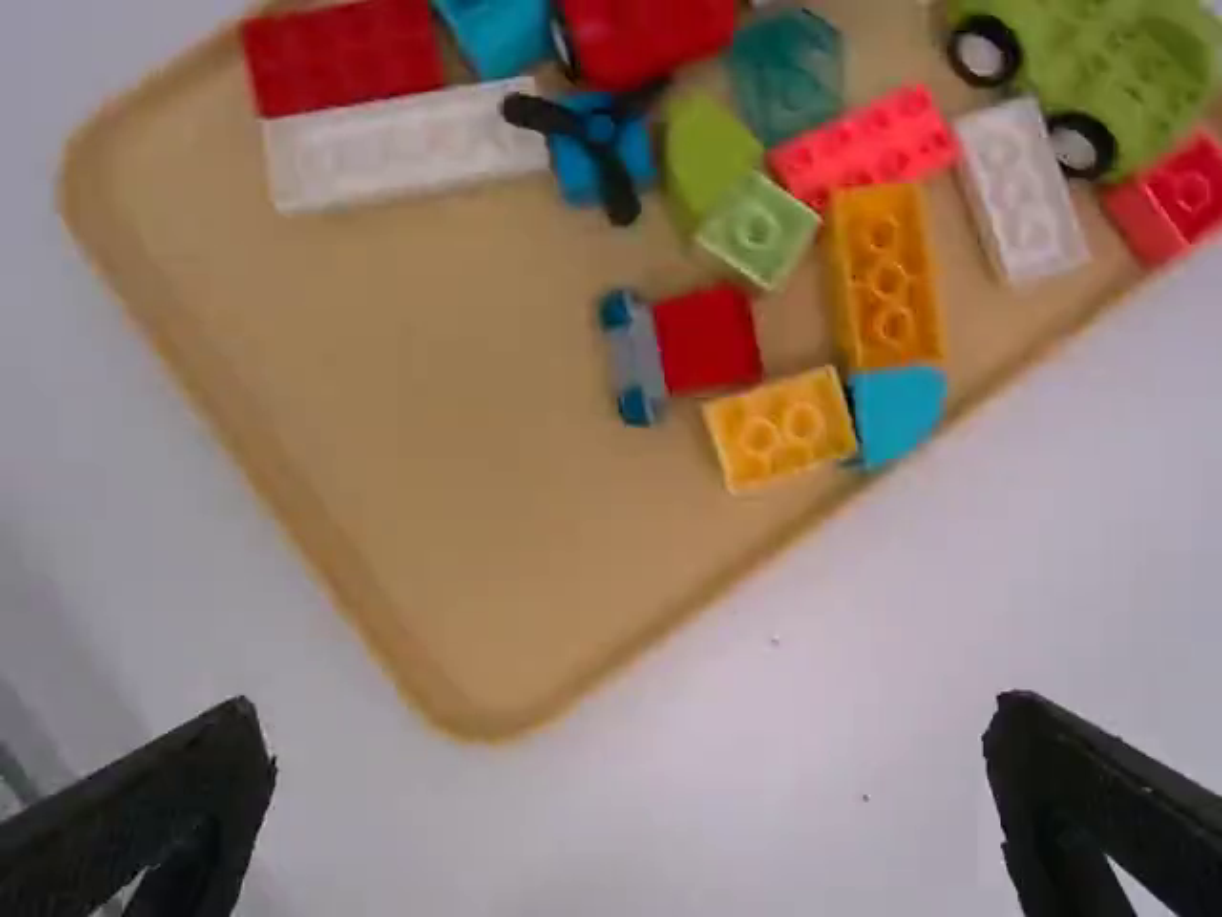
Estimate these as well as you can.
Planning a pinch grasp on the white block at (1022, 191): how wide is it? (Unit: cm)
I'd estimate 3.5 centimeters.
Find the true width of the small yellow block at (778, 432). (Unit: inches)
About 1.4 inches.
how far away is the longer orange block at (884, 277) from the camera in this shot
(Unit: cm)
It's roughly 26.4 centimeters from the lens.
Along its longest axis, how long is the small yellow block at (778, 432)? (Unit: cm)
Roughly 4.9 centimeters.
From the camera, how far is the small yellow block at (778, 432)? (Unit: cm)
26.0 centimeters, roughly.
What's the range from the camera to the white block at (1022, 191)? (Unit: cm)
I'd say 27.5 centimeters.
